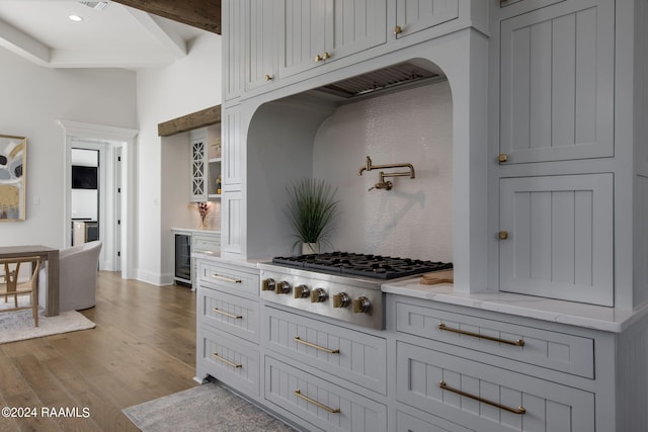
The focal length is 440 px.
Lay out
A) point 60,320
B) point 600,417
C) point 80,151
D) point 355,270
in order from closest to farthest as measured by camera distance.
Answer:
point 600,417
point 355,270
point 60,320
point 80,151

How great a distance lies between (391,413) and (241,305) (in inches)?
45.3

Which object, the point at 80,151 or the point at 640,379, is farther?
the point at 80,151

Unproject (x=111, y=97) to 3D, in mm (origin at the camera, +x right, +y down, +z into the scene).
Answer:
(-3419, -1910, 7027)

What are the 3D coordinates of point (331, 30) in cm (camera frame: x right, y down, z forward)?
(4, -92, 216)

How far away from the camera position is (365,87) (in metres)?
2.57

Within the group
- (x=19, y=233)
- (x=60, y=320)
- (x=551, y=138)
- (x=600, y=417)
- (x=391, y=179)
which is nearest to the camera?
(x=600, y=417)

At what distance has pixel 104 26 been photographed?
5.37m

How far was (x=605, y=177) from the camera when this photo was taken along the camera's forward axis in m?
1.44

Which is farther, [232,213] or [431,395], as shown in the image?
[232,213]

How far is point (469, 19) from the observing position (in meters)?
1.60

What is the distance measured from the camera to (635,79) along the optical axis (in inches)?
55.1

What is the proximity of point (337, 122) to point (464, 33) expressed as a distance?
1.30 metres

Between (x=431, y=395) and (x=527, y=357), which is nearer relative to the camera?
(x=527, y=357)

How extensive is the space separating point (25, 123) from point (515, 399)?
713 cm

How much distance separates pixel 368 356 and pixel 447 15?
1.43 meters

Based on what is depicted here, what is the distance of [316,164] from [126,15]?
353 centimetres

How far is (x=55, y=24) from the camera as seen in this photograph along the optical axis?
5.39 metres

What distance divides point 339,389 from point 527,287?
3.11ft

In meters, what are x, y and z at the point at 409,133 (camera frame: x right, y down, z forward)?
(0.48, -0.46, 2.44)

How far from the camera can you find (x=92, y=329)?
167 inches

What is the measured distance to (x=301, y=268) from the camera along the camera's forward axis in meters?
2.24

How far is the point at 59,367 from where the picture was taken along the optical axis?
3213 mm
